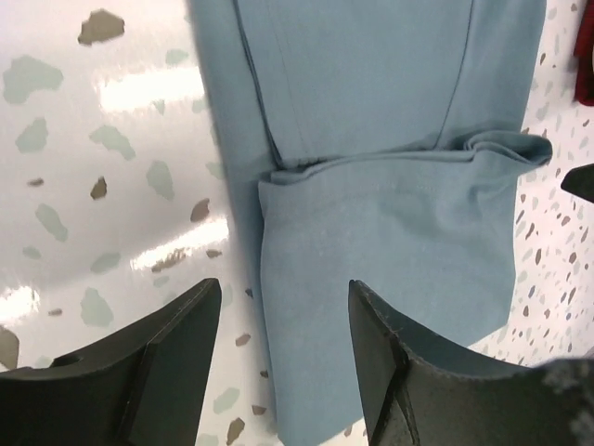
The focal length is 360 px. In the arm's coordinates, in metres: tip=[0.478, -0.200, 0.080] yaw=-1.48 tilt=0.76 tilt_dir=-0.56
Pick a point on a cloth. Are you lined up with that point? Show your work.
Cloth: pixel (357, 76)
Going straight down, the gripper lands at: (227, 242)
Offset right in the image ≈ 0.086 m
Offset up in the image ≈ 0.094 m
Image right, in the arm's axes = (cos(yaw), sin(yaw)) = (cos(-1.48), sin(-1.48)) = (0.091, -0.996)
Image up, in the arm's axes = (-sin(yaw), cos(yaw)) = (0.996, 0.091)
Move = offset right × image right + offset up × image up = 0.086 × (0.091, -0.996) + 0.094 × (0.996, 0.091) = (0.101, -0.077) m
New position = tip + move = (0.478, -0.200) + (0.101, -0.077) = (0.579, -0.277) m
Length of the move = √(0.101² + (-0.077)²) = 0.127 m
Lined up (within 0.02 m)? 0.127 ≥ 0.02, so no
